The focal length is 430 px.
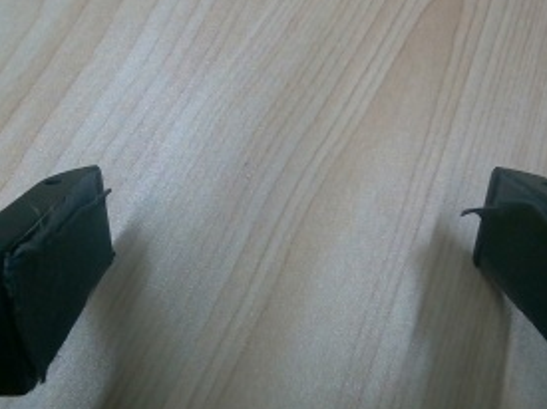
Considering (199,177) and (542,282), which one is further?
(199,177)

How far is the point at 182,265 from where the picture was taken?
0.325 ft

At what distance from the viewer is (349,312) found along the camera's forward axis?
0.317ft

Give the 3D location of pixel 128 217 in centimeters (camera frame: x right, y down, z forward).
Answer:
(-3.5, 0.3, 10.3)

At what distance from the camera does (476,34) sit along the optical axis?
0.421 ft

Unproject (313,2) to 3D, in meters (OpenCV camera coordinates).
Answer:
(0.012, -0.062, 0.131)

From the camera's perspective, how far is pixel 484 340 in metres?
0.095

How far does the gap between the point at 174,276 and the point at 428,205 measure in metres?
0.063

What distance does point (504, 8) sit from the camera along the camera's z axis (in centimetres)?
13.3

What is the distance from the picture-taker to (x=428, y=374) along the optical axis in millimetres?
92

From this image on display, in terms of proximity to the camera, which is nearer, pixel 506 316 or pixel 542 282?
pixel 542 282

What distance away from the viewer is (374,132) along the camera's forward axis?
114mm

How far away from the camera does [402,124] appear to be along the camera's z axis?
0.116 m

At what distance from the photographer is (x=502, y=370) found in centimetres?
9.3

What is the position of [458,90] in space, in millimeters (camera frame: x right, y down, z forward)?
(51, -32, 120)

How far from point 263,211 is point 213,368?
0.037 metres

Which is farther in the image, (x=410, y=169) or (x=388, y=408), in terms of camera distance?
(x=410, y=169)

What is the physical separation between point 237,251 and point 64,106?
63 millimetres

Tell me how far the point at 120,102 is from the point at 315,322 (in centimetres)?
7.7

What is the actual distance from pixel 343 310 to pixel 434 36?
0.086 meters
